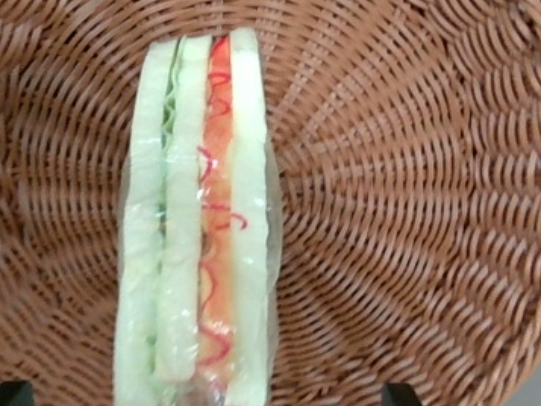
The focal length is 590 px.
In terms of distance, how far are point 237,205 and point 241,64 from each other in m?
0.061

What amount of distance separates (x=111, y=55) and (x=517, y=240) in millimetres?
198

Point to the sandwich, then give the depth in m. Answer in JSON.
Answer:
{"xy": [193, 246], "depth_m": 0.193}

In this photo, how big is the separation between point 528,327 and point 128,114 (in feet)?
0.644

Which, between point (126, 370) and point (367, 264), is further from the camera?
point (367, 264)

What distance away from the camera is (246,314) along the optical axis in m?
0.185

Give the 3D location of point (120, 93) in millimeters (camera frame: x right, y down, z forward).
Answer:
(-68, -50, 263)

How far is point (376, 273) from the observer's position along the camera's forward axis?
0.938 feet

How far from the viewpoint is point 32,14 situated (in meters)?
0.245

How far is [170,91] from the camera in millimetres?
226

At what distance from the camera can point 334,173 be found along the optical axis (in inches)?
10.71

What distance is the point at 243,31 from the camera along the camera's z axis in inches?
9.42

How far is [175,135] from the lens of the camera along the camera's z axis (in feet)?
0.703

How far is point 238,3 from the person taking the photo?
0.256 meters

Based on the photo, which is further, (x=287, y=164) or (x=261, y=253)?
(x=287, y=164)

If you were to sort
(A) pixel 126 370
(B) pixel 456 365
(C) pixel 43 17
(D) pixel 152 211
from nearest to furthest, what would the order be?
(A) pixel 126 370 < (D) pixel 152 211 < (C) pixel 43 17 < (B) pixel 456 365

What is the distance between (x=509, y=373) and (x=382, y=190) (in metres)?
0.096

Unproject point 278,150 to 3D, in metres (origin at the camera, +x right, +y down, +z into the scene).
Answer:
(0.003, -0.024, 0.268)
